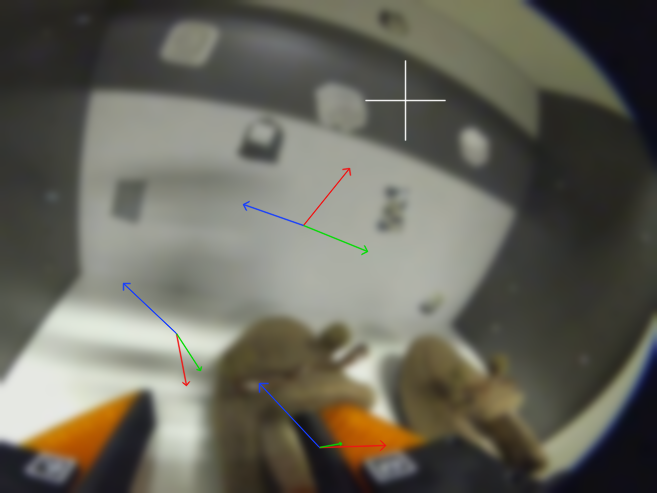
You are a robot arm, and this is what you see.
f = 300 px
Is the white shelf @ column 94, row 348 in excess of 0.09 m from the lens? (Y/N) Y
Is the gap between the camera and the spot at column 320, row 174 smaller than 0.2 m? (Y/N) N
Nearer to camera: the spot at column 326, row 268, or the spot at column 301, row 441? It's the spot at column 301, row 441.
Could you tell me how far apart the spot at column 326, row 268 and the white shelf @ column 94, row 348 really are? Just about 0.231 m.
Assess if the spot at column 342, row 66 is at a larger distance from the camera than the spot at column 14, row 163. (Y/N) Y
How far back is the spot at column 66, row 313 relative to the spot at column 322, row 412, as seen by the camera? The gap is 0.045 m.
